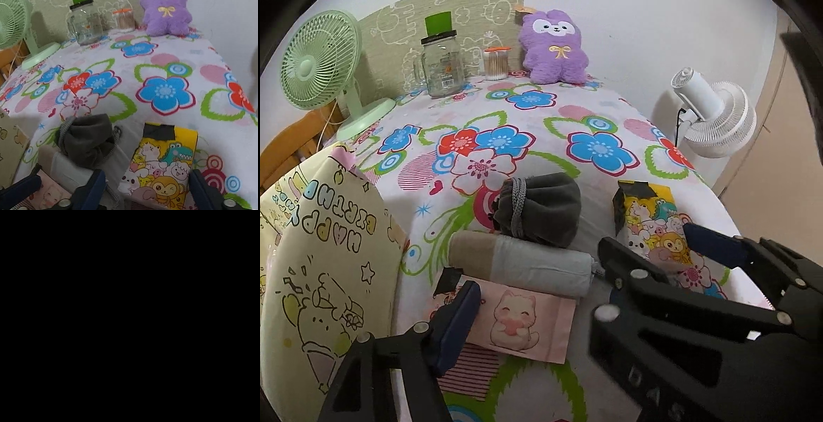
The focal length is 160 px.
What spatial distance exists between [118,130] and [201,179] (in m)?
0.11

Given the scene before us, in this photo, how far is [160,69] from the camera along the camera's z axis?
0.26 meters

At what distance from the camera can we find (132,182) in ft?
0.34

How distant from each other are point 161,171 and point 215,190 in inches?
1.75

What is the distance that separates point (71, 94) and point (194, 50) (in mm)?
262

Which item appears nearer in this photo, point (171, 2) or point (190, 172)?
point (190, 172)

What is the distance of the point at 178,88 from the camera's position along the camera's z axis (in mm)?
212

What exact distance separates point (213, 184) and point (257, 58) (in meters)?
0.68

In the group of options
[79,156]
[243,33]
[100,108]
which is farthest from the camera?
[243,33]

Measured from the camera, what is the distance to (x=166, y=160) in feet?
0.37

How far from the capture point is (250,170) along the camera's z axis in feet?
0.35

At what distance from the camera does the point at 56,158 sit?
0.14 metres

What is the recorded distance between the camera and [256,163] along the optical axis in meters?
0.11

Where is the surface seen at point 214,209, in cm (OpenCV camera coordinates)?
(4.2, 5.1, 5.6)

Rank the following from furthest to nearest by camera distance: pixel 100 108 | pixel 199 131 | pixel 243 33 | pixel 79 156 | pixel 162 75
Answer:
pixel 243 33, pixel 162 75, pixel 100 108, pixel 199 131, pixel 79 156

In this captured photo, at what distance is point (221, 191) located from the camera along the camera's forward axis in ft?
0.34

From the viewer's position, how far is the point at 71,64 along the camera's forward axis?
353mm

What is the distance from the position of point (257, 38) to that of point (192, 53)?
0.45 meters

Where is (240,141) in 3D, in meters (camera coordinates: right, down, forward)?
(0.122, 0.035, 0.134)

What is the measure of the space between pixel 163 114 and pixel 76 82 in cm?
17.9

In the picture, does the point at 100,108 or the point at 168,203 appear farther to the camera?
the point at 100,108

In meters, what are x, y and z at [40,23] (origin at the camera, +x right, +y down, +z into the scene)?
(-0.385, -0.365, 0.521)

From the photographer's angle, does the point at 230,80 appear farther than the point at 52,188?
Yes
